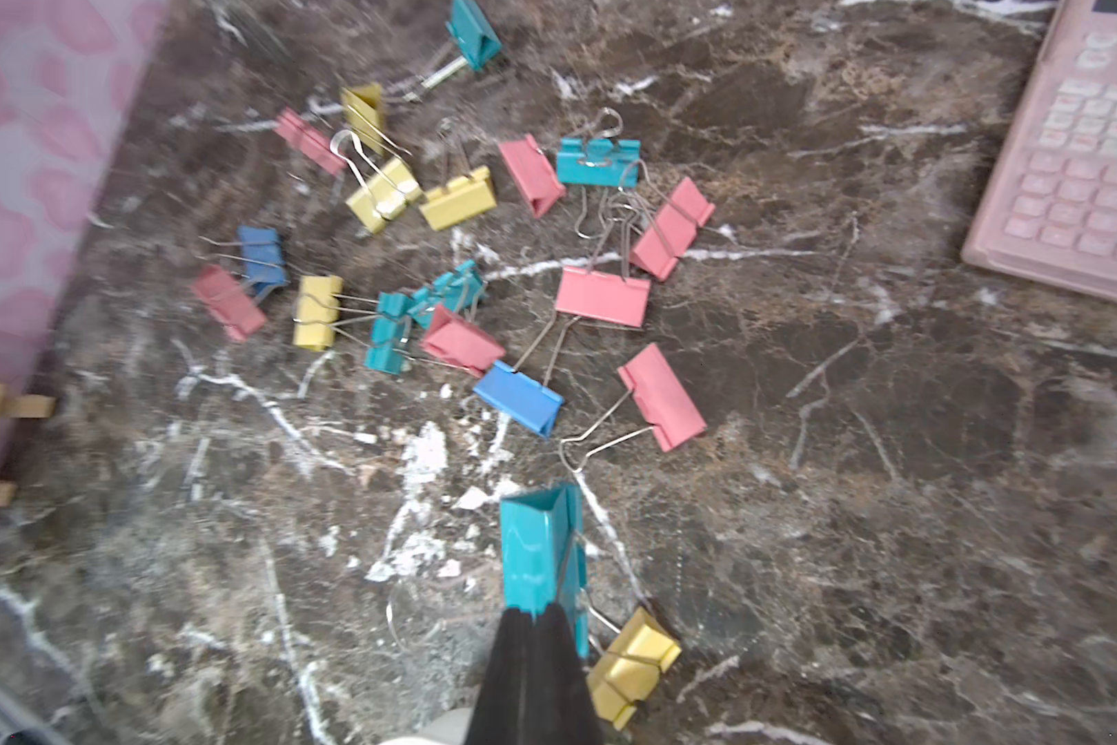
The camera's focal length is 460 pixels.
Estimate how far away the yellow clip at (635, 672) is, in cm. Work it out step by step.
Actual span: about 3.0 cm
Opposite edges: (606, 650), (655, 688)
Span in pixels = sqrt((655 - 606)^2 + (688 - 650)^2) = 62 px
Depth = focal length * actual span / span in pixels = 460 * 3.0 / 62 = 22.3 cm
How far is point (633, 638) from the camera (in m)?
0.230
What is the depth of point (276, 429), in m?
0.355
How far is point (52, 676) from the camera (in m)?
0.381
